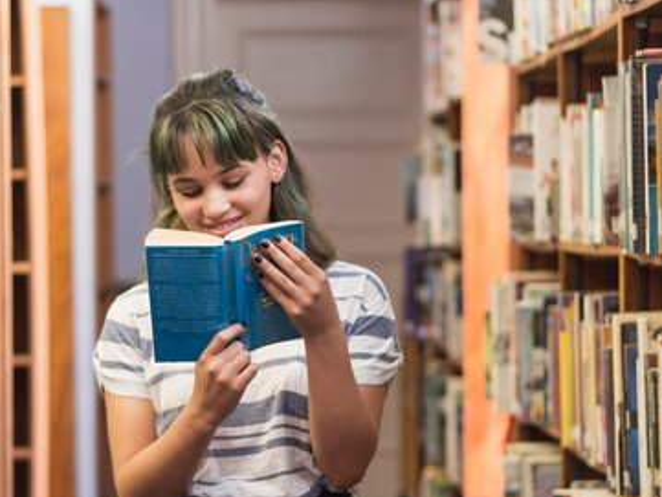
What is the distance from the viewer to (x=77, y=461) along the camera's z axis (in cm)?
674

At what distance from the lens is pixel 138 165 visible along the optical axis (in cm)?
873

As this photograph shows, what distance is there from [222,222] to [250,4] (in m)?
6.60

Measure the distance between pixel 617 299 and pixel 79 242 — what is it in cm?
352

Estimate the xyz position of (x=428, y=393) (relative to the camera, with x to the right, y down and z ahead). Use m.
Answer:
(0.33, 0.49, 6.42)

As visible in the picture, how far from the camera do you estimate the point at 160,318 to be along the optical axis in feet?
7.55

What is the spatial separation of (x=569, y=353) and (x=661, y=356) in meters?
0.92

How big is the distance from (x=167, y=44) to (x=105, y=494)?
2.09m

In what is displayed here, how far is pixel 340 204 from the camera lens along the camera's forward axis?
8.84 metres

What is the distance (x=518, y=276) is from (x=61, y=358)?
2626mm

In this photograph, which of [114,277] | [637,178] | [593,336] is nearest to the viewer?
[637,178]

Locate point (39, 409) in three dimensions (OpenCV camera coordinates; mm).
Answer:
(-845, 468, 5500)

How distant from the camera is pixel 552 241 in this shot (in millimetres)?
4060

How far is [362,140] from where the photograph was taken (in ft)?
28.9

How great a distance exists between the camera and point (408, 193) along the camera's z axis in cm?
719

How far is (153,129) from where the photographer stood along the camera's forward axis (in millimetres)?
2425

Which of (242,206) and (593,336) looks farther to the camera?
(593,336)

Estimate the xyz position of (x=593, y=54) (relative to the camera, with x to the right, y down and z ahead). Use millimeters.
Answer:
(529, -392, 3899)

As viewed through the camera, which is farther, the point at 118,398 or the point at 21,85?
the point at 21,85

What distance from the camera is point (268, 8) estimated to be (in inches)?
348

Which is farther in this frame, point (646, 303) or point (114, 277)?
point (114, 277)

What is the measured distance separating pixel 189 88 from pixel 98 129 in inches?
224

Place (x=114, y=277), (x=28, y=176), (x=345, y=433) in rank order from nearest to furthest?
(x=345, y=433) → (x=28, y=176) → (x=114, y=277)
